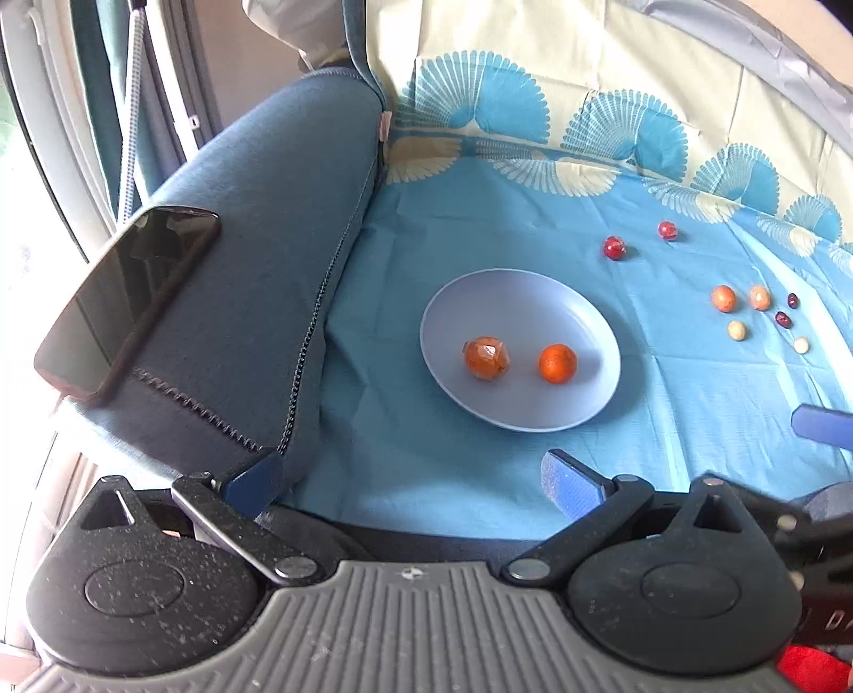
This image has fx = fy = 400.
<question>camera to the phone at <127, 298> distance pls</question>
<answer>about 0.199 m</answer>
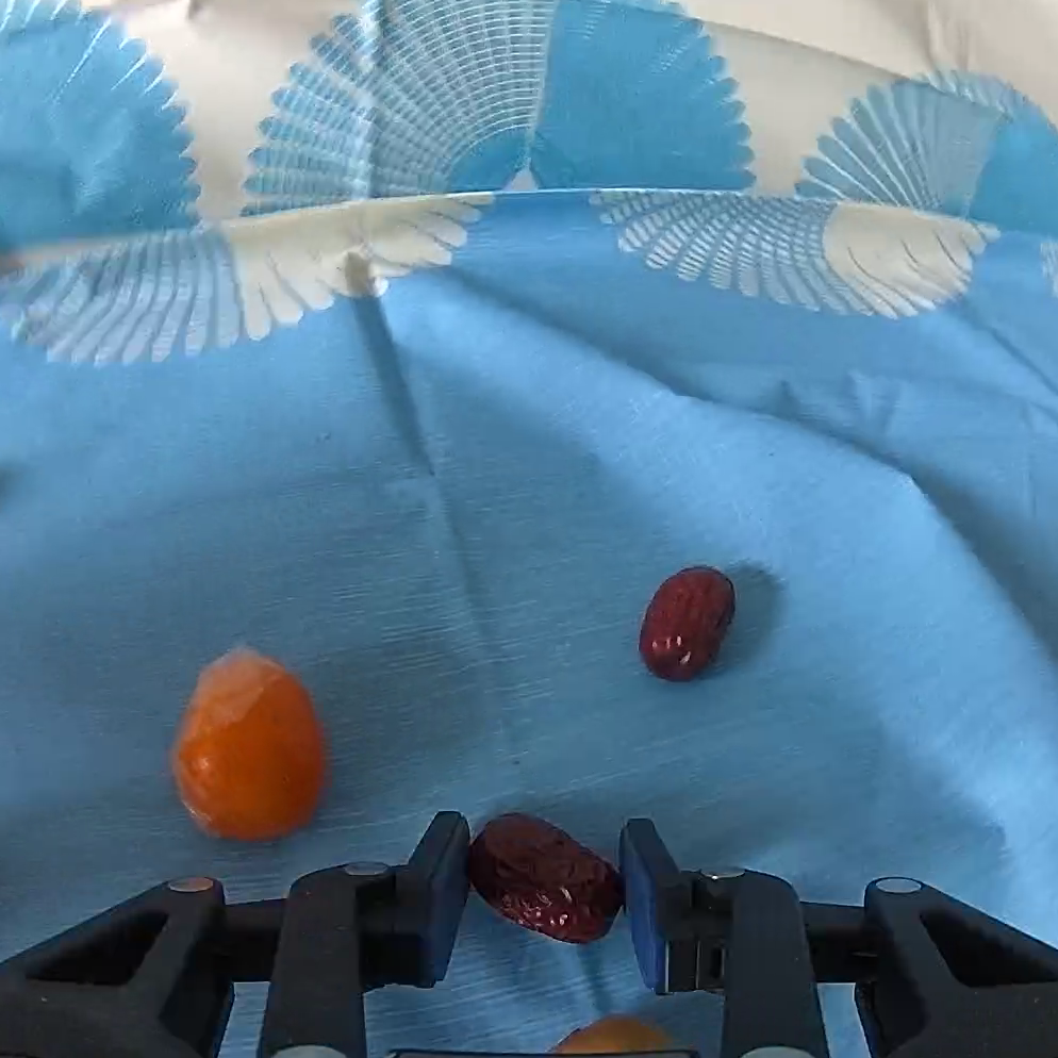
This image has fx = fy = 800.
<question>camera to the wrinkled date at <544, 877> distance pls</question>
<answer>about 0.131 m</answer>
